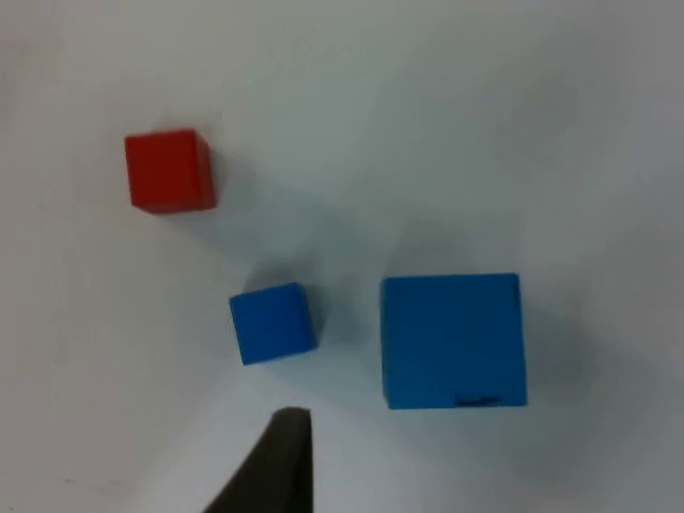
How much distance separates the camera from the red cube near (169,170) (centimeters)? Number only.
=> 26.9
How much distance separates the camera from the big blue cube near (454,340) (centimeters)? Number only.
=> 23.8
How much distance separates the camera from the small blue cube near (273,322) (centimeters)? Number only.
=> 26.1
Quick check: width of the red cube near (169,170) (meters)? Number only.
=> 0.037
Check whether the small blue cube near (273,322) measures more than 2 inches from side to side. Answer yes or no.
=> no
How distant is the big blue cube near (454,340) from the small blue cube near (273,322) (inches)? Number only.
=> 2.9
